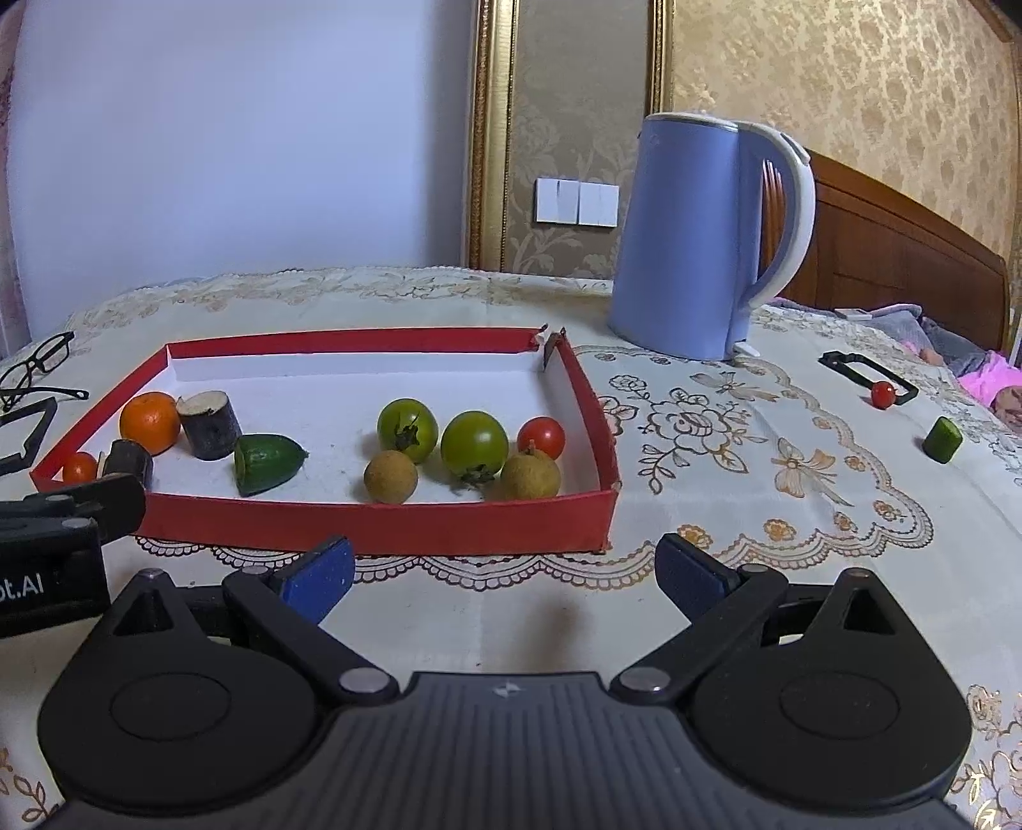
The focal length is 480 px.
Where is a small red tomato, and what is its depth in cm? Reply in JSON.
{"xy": [541, 436], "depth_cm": 24.8}
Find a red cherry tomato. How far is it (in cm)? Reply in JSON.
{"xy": [883, 394], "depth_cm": 35.0}
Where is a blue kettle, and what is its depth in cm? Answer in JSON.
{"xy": [709, 240], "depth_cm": 36.8}
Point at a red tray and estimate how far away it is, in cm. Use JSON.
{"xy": [384, 527], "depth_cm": 18.3}
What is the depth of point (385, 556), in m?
0.196
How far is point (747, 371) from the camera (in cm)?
40.2
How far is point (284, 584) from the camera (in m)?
0.090
